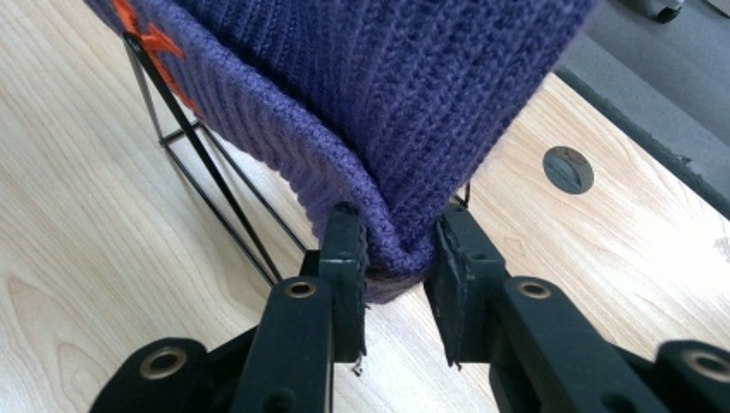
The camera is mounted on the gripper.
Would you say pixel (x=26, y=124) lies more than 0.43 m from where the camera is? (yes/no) no
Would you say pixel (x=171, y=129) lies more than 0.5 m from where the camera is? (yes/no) no
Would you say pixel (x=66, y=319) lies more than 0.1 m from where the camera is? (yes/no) yes
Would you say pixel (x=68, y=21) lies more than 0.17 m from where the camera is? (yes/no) yes
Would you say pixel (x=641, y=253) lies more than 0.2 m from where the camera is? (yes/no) yes
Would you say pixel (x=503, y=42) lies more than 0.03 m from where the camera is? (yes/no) yes
